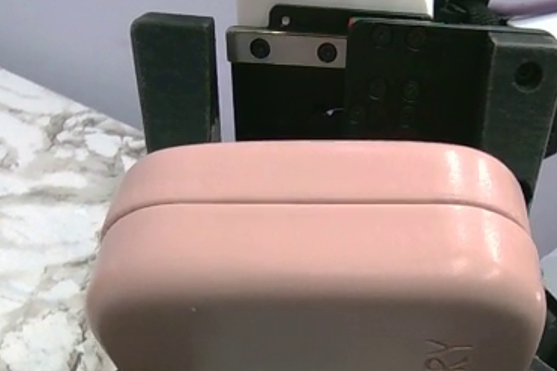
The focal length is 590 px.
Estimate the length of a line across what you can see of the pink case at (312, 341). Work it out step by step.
True size ≈ 6.4 cm
Edges: (101, 341), (536, 341)
Apparent size = 536 - 101 = 435 px
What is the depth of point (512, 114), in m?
0.162
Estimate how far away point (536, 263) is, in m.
0.084
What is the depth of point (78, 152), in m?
0.623
